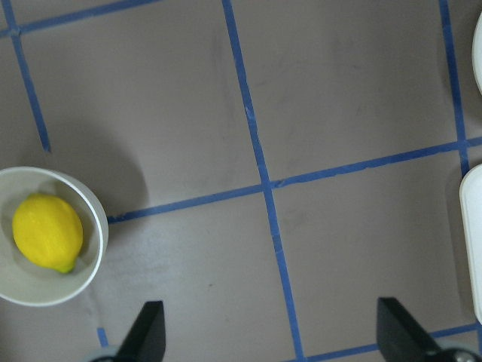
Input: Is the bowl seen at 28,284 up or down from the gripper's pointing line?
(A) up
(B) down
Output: B
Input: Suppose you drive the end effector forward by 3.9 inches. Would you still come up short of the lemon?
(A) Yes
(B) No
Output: A
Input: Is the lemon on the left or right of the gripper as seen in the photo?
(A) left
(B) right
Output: A
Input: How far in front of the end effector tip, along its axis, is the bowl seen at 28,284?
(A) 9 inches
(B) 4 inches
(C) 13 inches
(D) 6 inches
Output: A
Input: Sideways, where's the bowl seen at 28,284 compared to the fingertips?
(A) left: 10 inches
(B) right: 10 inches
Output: A
